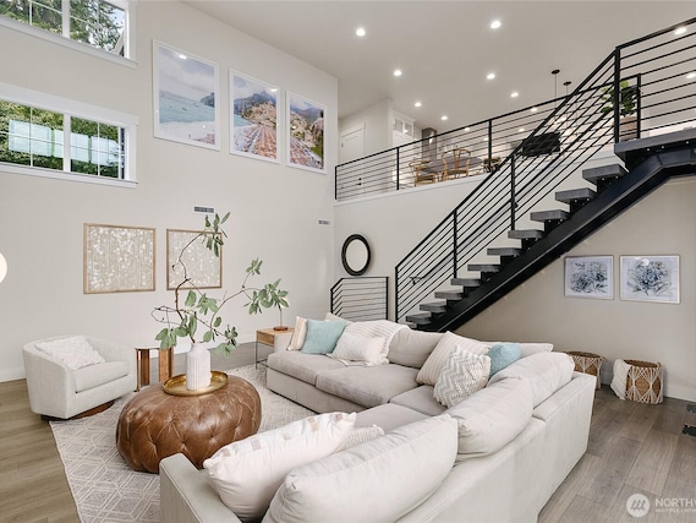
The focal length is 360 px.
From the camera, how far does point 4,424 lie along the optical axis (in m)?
3.33

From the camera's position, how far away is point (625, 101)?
4.24 metres

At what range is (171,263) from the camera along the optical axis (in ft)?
19.2

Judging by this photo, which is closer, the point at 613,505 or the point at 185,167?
the point at 613,505

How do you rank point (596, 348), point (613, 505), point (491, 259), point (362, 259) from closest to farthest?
point (613, 505), point (596, 348), point (491, 259), point (362, 259)

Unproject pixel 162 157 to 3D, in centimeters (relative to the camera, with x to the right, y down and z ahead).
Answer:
(-304, -170, 583)

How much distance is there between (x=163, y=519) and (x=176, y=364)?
4160mm

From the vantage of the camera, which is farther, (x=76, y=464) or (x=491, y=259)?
(x=491, y=259)

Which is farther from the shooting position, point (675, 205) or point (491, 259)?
point (491, 259)

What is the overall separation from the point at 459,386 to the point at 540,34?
6886mm

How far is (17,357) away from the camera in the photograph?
4620 mm

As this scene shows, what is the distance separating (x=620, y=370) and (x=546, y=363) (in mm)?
2394

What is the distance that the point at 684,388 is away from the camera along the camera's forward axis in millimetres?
3959

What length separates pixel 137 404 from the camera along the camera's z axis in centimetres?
263

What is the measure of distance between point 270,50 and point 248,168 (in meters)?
2.52

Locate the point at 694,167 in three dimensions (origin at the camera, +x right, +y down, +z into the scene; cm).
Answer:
(348, -95, 360)

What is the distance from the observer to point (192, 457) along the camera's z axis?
2.43 m

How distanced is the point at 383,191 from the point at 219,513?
288 inches

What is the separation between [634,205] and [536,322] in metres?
1.91

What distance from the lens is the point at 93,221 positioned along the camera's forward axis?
5172 mm

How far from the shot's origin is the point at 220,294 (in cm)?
644

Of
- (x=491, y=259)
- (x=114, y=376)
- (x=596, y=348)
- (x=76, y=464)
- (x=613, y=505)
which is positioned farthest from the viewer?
(x=491, y=259)

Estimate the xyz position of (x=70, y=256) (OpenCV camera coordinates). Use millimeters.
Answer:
(-3878, -69, 4976)
